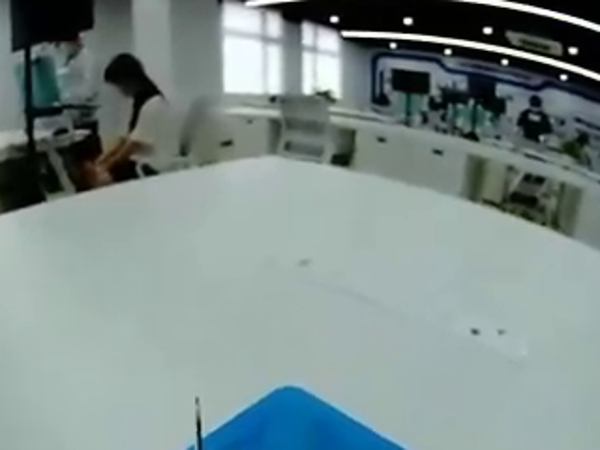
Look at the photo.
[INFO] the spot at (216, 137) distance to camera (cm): 352.1
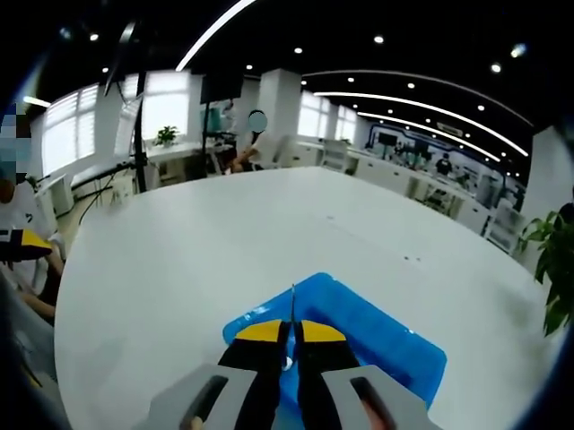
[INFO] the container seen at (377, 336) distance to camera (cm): 15.2
